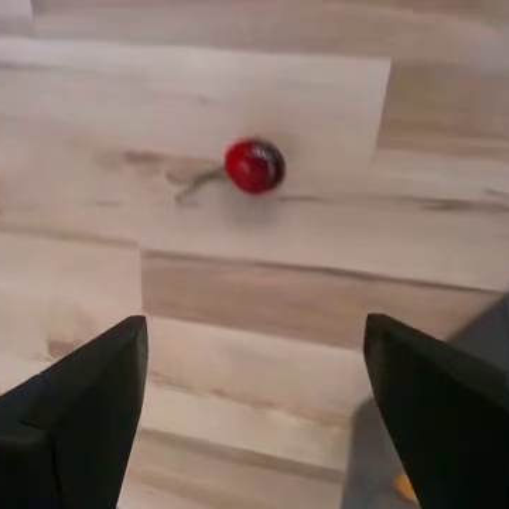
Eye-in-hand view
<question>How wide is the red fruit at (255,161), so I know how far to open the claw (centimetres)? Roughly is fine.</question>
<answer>2cm</answer>
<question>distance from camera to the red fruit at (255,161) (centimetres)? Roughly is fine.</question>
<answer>18cm</answer>
